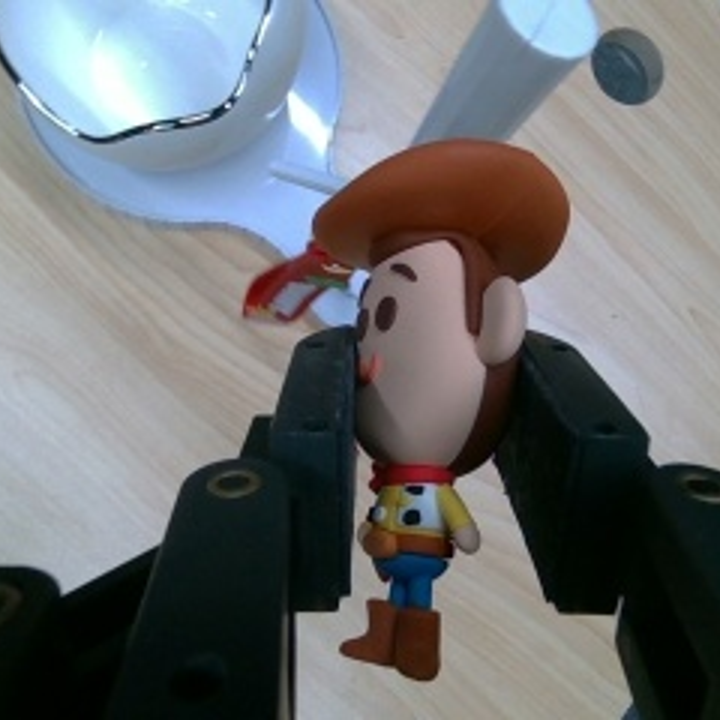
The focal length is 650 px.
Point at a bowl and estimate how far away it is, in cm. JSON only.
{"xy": [154, 76], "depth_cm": 33.7}
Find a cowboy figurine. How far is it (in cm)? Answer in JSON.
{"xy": [445, 220], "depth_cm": 9.7}
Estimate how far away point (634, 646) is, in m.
0.074
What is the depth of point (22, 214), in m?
0.334
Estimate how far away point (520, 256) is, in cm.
10.5
